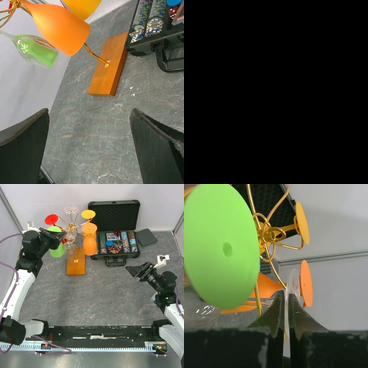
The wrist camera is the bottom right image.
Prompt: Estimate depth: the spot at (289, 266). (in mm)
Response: ~1025 mm

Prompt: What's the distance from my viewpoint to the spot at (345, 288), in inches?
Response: ~33.4 in

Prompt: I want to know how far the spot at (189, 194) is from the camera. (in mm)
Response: ~83 mm

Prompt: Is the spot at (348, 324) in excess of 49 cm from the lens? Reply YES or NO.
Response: YES

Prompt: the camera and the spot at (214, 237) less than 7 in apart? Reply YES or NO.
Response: YES

